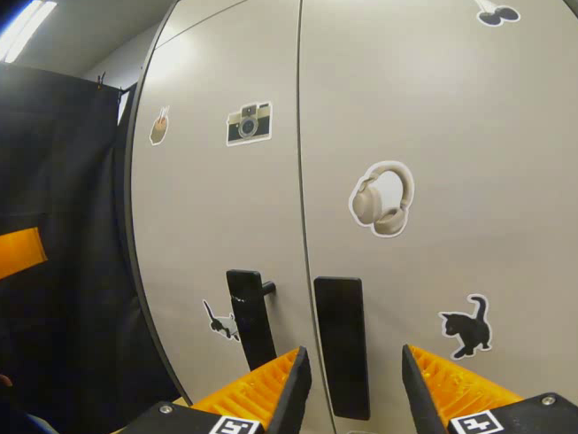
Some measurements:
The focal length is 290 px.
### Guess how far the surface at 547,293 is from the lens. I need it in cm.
12.0

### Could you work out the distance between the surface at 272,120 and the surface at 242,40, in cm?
12.4

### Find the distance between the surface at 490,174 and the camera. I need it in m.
0.142

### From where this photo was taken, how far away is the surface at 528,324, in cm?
12.7

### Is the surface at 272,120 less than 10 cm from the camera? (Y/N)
N.

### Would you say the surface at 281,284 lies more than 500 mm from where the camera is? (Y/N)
N.

